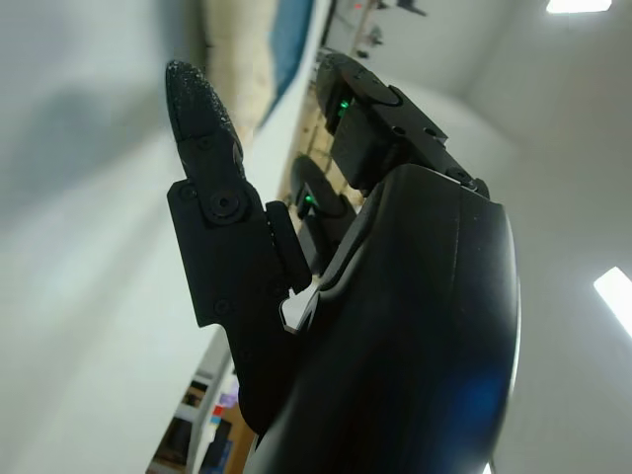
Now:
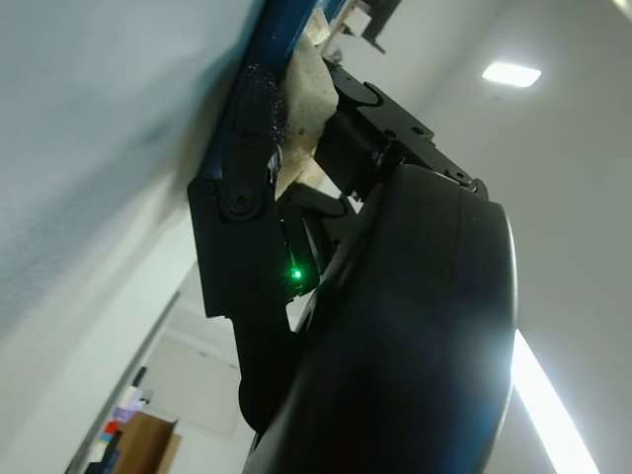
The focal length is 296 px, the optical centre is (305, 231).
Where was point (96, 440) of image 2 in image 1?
[207, 422]
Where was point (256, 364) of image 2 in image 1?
on the gripper
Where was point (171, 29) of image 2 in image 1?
out of view
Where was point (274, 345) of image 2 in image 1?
on the gripper
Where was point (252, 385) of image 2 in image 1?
on the gripper
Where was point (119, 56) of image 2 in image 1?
out of view
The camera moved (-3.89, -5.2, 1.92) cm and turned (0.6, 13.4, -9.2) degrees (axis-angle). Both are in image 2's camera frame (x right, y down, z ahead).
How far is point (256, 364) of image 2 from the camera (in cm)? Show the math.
Match in image 1: it moves with the camera, so can't triangulate
Depth by eye ≈ 6.9 cm
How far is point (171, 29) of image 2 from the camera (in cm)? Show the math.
Match in image 1: out of view, so can't triangulate
Depth by eye ≈ 6.0 cm
